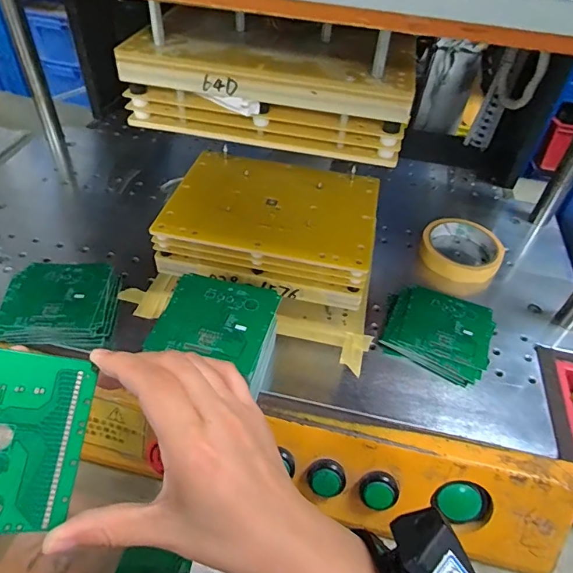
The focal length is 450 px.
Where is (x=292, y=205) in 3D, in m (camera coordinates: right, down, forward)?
(0.006, -0.079, 0.442)

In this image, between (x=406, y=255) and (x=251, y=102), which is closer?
(x=251, y=102)

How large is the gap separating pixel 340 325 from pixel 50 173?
1.438 feet

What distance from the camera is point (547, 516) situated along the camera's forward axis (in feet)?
1.171

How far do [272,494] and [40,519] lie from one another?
0.369 feet

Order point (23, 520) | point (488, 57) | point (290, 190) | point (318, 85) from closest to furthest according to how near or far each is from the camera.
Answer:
point (23, 520), point (318, 85), point (290, 190), point (488, 57)

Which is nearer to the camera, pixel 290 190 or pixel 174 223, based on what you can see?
pixel 174 223

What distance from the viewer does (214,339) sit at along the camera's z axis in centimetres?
34.1

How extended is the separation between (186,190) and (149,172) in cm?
20.8

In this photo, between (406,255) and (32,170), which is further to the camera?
(32,170)

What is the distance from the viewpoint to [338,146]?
0.316m

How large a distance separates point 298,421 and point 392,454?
80mm

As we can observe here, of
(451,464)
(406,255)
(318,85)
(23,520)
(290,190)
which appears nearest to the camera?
(23,520)

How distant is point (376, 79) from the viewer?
0.948 ft

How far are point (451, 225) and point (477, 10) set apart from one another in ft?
1.153

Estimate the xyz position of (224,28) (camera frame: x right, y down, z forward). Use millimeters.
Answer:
(-46, -193, 339)

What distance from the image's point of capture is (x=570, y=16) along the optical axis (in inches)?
8.62

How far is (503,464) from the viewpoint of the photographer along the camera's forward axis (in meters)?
0.358

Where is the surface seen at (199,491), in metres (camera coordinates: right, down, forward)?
(-0.041, 0.097, 0.214)

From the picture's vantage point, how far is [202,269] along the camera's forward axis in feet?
1.386

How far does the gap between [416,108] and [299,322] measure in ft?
1.936

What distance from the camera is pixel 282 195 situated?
451mm

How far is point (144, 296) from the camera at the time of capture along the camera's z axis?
46.3 cm
